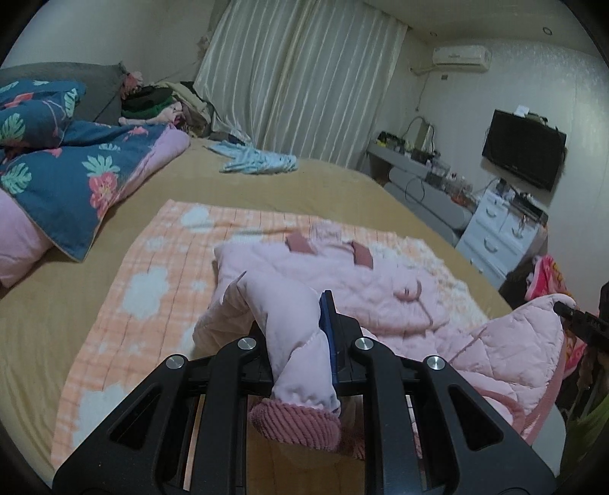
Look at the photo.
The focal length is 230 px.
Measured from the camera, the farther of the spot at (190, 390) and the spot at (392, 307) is the spot at (392, 307).
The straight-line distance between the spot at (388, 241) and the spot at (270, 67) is 241 centimetres.
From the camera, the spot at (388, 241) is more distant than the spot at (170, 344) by 50 centimetres.
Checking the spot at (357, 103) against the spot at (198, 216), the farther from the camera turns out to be the spot at (357, 103).
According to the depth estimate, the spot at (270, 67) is 206 centimetres from the camera.
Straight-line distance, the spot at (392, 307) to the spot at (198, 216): 56 centimetres.
